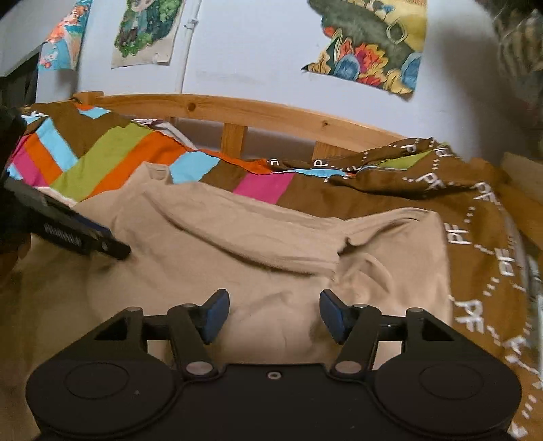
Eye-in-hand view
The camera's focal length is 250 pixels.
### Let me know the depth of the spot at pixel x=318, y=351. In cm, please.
The spot at pixel x=318, y=351 sits 16.2 cm from the camera.

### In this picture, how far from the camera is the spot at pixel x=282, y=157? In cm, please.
The z-distance from the camera to the spot at pixel x=282, y=157 is 49.2 cm.

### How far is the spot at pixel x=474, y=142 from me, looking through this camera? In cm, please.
From where the picture was taken, the spot at pixel x=474, y=142 is about 39.5 cm away.

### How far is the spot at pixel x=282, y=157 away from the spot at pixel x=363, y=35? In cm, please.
The actual distance between the spot at pixel x=282, y=157 and the spot at pixel x=363, y=35 is close to 32.7 cm.

